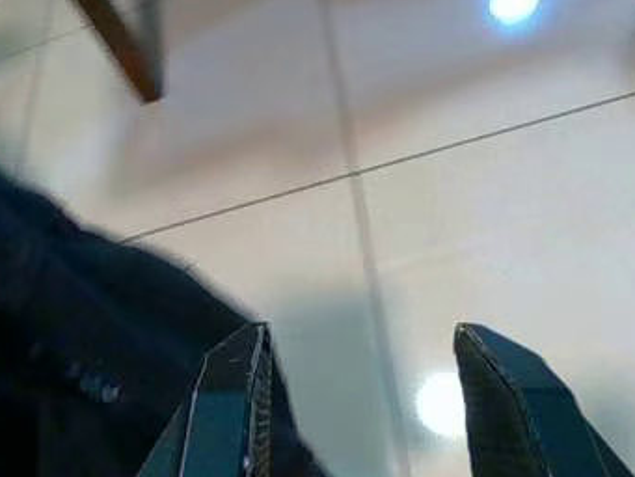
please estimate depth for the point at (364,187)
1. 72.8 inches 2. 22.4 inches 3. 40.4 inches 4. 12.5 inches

3

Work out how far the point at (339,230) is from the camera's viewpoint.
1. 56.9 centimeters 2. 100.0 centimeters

2

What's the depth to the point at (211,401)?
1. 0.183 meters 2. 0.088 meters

2

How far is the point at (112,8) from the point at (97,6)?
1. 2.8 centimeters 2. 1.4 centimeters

1

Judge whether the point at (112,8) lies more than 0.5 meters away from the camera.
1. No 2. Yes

2

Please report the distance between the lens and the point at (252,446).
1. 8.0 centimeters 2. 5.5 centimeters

1

